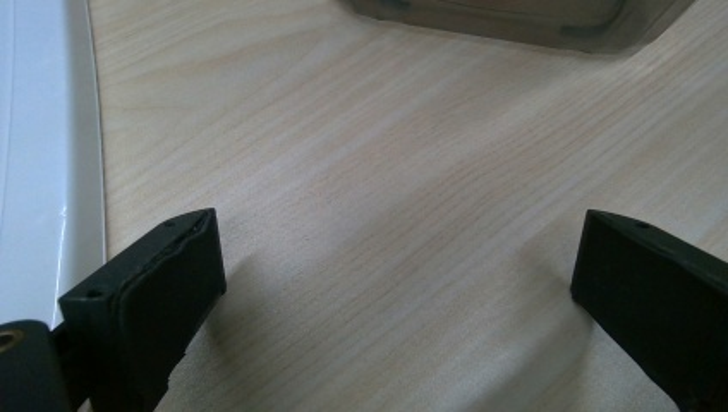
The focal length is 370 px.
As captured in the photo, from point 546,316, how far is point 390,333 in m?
0.04

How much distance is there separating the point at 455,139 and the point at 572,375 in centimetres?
7.2

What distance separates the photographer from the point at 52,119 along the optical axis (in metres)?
0.11

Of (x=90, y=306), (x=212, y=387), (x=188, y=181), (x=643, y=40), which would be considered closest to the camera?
(x=90, y=306)

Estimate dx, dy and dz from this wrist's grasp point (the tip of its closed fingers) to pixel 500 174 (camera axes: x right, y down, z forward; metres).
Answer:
(0.031, -0.016, 0.000)

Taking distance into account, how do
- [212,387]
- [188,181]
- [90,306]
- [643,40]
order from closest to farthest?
1. [90,306]
2. [212,387]
3. [188,181]
4. [643,40]

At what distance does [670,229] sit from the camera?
4.10 inches

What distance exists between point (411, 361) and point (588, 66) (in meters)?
0.12

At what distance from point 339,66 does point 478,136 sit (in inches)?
2.18

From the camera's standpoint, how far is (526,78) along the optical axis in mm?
130

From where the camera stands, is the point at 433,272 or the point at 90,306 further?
the point at 433,272

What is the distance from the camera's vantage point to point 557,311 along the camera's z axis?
95mm

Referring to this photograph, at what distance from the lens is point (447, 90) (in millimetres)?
128

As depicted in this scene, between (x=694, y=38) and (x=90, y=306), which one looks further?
(x=694, y=38)

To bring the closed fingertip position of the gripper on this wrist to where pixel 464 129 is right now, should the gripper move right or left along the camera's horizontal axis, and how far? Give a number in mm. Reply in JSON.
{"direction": "right", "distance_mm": 22}

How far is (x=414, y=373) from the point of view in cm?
8.9

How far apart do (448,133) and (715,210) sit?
79mm

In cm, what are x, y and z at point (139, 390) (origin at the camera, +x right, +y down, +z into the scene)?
(-3.6, 3.0, 5.9)

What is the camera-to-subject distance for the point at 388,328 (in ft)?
0.31

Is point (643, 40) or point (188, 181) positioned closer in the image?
point (188, 181)

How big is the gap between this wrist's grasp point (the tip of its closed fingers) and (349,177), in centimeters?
2.1

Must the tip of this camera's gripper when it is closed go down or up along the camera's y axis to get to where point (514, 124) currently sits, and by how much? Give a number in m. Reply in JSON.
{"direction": "up", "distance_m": 0.033}

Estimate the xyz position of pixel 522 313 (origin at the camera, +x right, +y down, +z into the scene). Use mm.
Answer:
(41, 28, 95)

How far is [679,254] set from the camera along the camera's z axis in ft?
0.21

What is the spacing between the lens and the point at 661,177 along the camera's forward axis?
0.366ft

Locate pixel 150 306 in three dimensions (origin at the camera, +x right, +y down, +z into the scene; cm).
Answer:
(-3.6, 1.7, 6.3)

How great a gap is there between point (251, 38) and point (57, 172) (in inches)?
3.09
